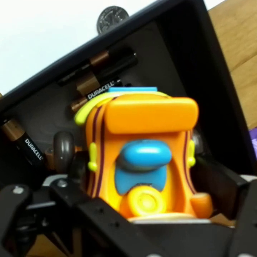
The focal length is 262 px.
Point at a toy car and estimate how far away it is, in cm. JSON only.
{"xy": [145, 155], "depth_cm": 13.5}
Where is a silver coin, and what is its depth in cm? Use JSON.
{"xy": [111, 18], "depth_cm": 18.6}
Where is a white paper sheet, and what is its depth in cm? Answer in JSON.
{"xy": [12, 35], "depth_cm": 18.5}
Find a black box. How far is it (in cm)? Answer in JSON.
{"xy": [206, 79], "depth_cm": 18.3}
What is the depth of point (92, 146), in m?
0.146
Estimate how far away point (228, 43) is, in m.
0.208
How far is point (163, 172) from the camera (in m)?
0.146
